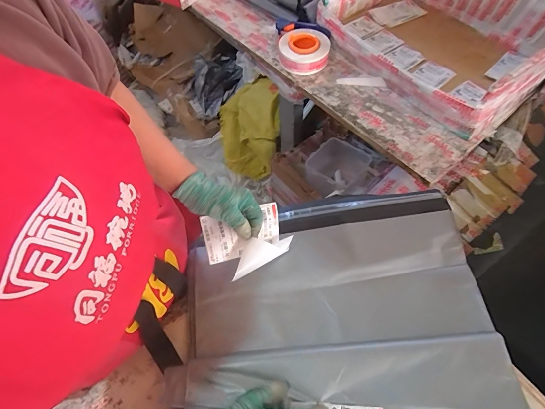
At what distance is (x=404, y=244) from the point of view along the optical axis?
21.46 inches

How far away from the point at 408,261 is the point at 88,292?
1.568 ft

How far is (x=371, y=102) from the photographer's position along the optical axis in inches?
29.46

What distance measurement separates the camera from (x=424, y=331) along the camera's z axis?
47.8 cm

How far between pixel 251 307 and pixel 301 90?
1.814 ft

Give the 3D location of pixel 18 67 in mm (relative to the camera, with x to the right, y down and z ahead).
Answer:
(-167, -90, 203)

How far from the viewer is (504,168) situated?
70.6cm

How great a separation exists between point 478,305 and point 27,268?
1.903ft

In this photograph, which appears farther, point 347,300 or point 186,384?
point 347,300

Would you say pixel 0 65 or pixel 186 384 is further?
pixel 186 384

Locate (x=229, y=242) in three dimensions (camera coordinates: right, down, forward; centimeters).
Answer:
(-6.8, 6.0, 48.6)

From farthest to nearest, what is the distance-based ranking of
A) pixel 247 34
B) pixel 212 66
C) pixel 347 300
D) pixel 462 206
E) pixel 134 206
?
1. pixel 212 66
2. pixel 247 34
3. pixel 462 206
4. pixel 347 300
5. pixel 134 206

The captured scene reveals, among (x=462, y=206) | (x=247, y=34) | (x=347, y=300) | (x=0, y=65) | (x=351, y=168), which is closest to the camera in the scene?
(x=0, y=65)

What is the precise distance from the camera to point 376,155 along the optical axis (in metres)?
0.911

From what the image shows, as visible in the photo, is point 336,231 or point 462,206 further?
point 462,206

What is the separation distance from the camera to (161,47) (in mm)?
1650

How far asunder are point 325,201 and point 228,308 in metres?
0.260

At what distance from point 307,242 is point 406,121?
0.390 meters

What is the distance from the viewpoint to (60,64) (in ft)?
0.800

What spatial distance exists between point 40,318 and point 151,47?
1754mm

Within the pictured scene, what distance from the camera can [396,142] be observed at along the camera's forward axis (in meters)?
0.692

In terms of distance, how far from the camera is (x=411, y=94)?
27.72 inches

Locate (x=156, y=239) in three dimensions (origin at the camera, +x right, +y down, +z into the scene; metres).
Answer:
(-0.165, 0.050, 0.439)
